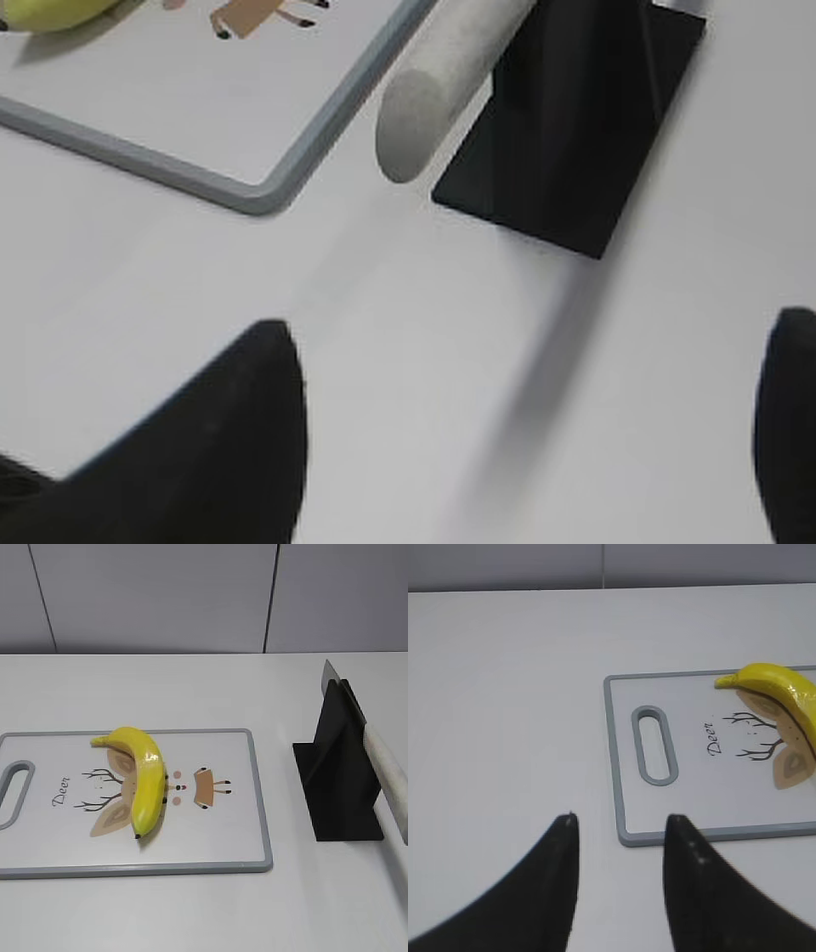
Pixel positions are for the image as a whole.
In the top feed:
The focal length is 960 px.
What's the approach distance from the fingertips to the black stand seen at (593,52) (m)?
0.272 m
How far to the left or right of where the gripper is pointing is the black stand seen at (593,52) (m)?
0.027 m to the right
